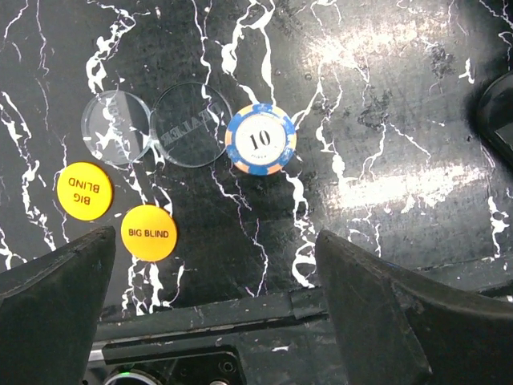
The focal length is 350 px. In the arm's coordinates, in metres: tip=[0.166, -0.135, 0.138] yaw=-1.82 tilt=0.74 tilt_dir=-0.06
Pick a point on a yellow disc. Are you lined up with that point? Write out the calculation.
Yellow disc: at (84, 186)
Where the gripper would land if lowered straight down: (242, 195)
Error right in the image ≈ -0.131 m
Error up in the image ≈ 0.003 m
Image right, in the arm's axes = (cos(yaw), sin(yaw)) = (cos(-1.82), sin(-1.82)) = (-0.247, -0.969)
Image up, in the arm's axes = (-sin(yaw), cos(yaw)) = (0.969, -0.247)
Move = error right × image right + error up × image up = -0.131 × (-0.247, -0.969) + 0.003 × (0.969, -0.247) = (0.035, 0.126) m
Goal = tip + move = (0.166, -0.135) + (0.035, 0.126) = (0.201, -0.009) m
Distance to move = √(0.035² + 0.126²) = 0.131 m
Lined up (within 0.02 m)? 0.131 ≥ 0.02, so no
